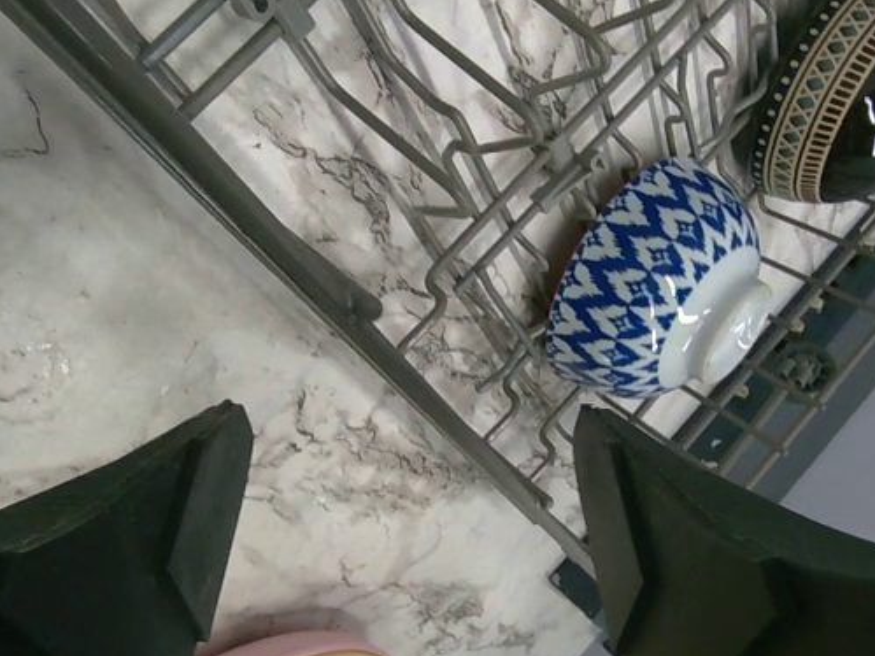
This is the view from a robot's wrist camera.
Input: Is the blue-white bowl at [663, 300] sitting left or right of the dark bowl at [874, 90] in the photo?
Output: Left.
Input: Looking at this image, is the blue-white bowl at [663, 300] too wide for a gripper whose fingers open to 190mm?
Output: No.
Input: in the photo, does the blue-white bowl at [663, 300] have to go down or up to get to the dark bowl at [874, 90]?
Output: Up.
